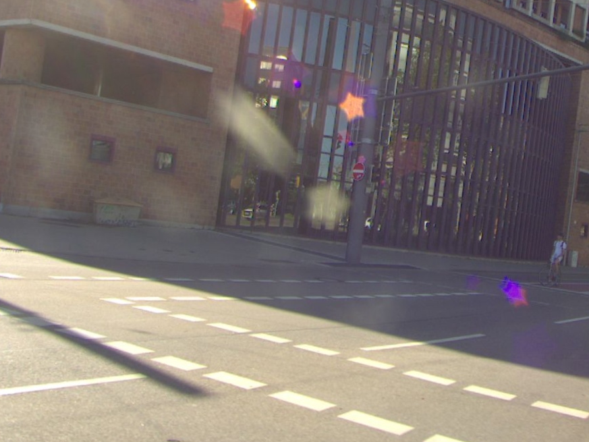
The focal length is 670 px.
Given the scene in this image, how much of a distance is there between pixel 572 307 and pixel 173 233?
1559 cm

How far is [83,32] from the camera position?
25490 mm

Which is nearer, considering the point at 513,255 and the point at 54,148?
the point at 54,148

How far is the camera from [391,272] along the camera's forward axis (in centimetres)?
2190

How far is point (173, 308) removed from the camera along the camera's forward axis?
32.4 feet

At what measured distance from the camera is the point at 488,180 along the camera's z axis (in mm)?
32898

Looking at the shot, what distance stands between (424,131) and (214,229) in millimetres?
10522

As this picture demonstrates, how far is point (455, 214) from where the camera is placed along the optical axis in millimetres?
31767

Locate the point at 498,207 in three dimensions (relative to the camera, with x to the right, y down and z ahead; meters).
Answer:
(10.56, -0.65, 33.42)

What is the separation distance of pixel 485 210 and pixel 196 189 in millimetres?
14569

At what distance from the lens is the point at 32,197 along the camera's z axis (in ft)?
82.3

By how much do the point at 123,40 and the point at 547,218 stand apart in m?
25.7

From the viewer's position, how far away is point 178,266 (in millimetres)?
16749

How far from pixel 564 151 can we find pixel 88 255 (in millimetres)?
34046

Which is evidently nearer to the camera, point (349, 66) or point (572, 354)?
point (572, 354)

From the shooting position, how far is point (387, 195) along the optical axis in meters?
36.9

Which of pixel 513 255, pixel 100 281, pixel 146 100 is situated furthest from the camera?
pixel 513 255

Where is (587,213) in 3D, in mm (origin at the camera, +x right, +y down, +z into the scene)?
(19832, -479, 42717)

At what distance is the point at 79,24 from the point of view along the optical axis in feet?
83.4

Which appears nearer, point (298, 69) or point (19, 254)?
point (19, 254)

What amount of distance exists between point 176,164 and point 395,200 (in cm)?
997

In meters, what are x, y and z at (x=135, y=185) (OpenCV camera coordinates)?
(-5.93, -1.30, 26.90)

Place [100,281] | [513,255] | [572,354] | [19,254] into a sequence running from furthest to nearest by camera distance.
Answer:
[513,255], [19,254], [100,281], [572,354]
